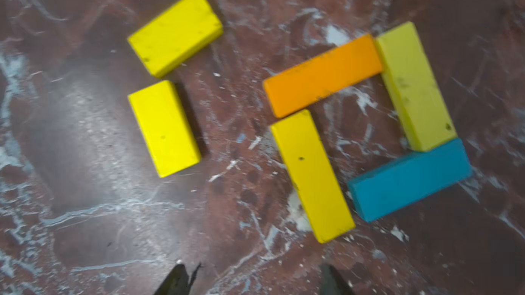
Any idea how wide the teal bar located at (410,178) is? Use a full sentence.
The teal bar located at (410,178) has a width of 3.3 centimeters.
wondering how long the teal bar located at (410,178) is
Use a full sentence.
The physical length of the teal bar located at (410,178) comes to roughly 9.4 centimeters.
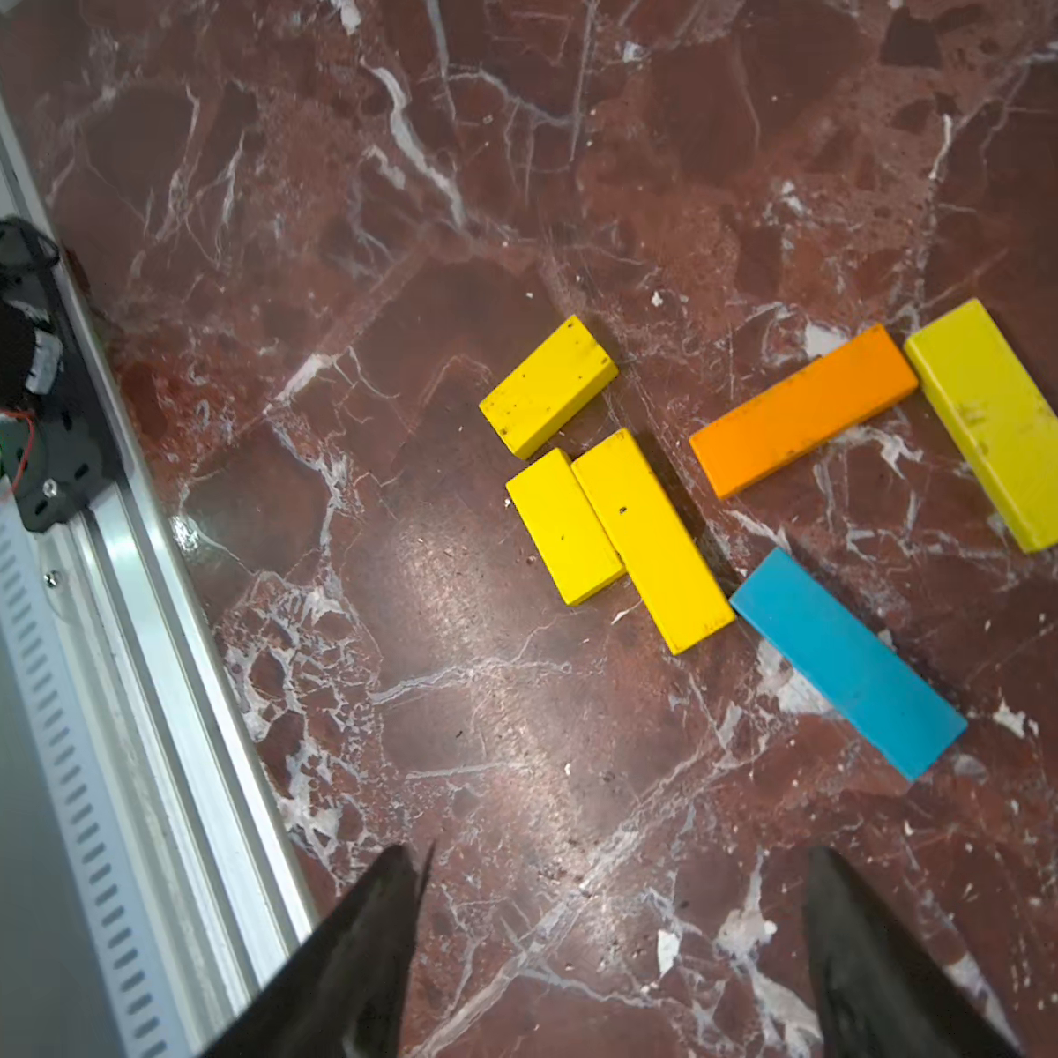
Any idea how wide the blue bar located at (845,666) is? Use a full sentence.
The blue bar located at (845,666) has a width of 2.9 centimeters.
